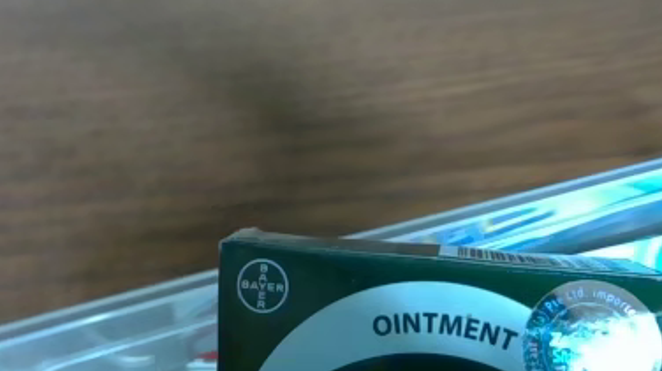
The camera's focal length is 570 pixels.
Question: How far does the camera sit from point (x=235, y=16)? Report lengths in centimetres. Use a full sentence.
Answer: The distance from the camera to point (x=235, y=16) is 31.4 centimeters.

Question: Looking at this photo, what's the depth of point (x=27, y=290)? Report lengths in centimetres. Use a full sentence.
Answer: Judging by eye, point (x=27, y=290) is 24.8 centimeters from the camera.

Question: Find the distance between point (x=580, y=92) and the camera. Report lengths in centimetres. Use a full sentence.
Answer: Point (x=580, y=92) appears at a camera distance of 31.9 centimeters.

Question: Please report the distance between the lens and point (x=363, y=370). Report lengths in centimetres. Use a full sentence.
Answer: Measured from the camera, point (x=363, y=370) is 7.7 centimeters away.

